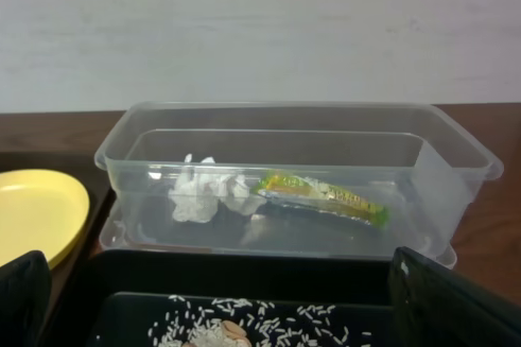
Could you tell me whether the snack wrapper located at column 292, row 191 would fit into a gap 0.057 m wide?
Yes.
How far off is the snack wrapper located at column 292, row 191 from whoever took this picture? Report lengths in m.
0.282 m.
